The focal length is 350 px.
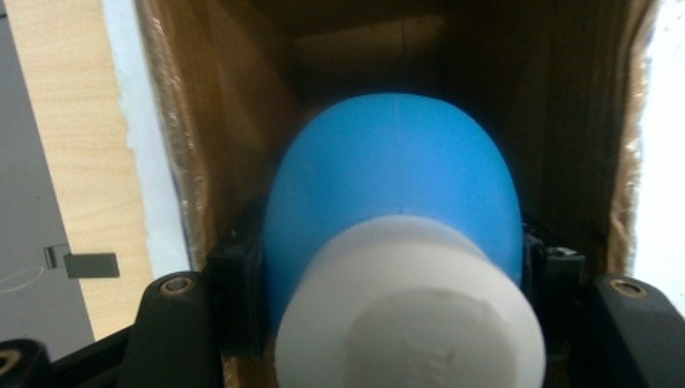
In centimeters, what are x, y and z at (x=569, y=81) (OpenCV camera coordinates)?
(5.7, -2.8, 8.7)

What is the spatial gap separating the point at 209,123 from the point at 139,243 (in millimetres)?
242

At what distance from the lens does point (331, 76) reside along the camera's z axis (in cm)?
22.6

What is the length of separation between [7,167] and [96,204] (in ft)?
3.342

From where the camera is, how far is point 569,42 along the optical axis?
8.6cm

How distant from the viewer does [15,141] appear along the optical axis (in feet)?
3.136

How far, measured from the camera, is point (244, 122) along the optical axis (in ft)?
0.377

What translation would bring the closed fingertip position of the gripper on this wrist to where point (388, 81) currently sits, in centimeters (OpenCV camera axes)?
(2.0, -8.0, 11.2)

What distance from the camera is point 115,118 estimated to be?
260mm

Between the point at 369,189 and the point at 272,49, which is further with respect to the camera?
the point at 272,49

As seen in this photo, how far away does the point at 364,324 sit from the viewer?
5.2 cm

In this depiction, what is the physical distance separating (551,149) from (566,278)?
0.140 ft

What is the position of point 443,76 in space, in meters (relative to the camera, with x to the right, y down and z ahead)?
(0.062, -0.072, 0.215)

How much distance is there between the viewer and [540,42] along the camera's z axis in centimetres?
10.1

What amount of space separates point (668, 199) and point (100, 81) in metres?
0.402

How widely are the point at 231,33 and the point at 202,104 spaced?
0.037 meters

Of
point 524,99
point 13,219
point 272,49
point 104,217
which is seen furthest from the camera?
point 13,219

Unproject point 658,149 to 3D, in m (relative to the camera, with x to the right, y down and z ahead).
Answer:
(0.203, -0.029, 0.224)

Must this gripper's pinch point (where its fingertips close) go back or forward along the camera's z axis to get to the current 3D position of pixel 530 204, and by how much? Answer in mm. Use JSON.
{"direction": "back", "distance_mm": 23}

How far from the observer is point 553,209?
81 millimetres

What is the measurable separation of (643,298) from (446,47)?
0.179 metres

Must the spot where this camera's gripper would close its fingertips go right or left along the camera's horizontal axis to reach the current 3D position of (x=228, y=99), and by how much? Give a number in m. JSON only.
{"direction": "left", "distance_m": 0.043}

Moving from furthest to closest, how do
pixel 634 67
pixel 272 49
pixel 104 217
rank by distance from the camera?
pixel 104 217, pixel 272 49, pixel 634 67

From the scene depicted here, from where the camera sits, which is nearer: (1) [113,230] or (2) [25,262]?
(1) [113,230]

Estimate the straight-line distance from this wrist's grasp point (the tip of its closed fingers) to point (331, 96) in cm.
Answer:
13.7

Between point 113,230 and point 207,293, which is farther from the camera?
point 113,230

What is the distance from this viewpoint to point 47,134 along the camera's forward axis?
27.0 centimetres
